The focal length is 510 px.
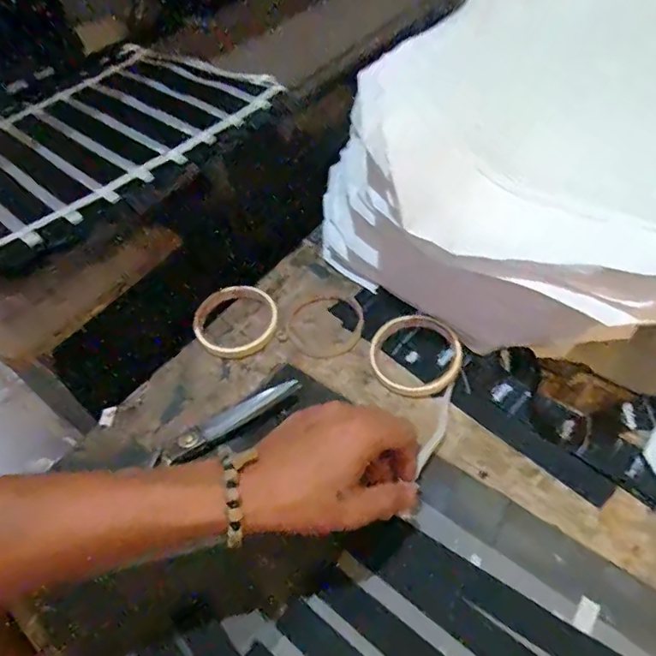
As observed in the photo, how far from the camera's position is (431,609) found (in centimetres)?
37.5

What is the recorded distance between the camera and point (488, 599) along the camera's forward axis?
1.218 ft

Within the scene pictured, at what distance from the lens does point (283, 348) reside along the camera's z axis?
1.755ft

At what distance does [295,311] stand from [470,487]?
10.13 inches

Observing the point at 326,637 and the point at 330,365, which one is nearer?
the point at 326,637

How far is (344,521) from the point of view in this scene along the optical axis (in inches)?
12.98

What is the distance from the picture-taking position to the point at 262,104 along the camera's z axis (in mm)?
525

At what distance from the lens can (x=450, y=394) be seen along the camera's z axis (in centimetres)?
47.7

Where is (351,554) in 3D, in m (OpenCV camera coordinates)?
(0.018, 0.172, 0.389)

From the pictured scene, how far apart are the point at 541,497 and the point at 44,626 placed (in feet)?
1.201

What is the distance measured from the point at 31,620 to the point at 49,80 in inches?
20.80

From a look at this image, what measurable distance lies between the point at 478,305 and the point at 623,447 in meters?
0.311

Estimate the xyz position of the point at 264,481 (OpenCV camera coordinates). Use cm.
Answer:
(-3.9, 9.5, 31.5)

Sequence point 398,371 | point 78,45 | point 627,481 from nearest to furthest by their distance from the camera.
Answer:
point 627,481 < point 398,371 < point 78,45

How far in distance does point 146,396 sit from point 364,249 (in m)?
0.279

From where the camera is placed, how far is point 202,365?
1.729 feet

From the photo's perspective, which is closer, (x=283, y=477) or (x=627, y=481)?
(x=283, y=477)

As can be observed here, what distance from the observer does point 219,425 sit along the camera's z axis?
47.4cm

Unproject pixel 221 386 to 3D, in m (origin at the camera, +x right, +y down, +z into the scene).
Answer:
(-0.108, 0.059, 0.516)

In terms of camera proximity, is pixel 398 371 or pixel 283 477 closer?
pixel 283 477

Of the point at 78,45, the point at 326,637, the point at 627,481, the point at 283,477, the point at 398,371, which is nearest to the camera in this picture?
the point at 283,477

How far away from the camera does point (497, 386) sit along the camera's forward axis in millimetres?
475
